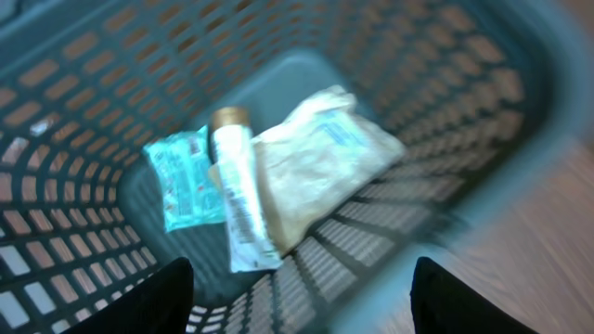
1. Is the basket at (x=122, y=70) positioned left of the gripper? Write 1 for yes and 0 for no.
1
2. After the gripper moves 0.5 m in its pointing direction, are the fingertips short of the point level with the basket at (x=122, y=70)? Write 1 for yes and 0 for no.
0
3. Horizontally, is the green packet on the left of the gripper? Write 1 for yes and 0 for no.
1
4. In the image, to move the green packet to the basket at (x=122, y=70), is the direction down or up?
up
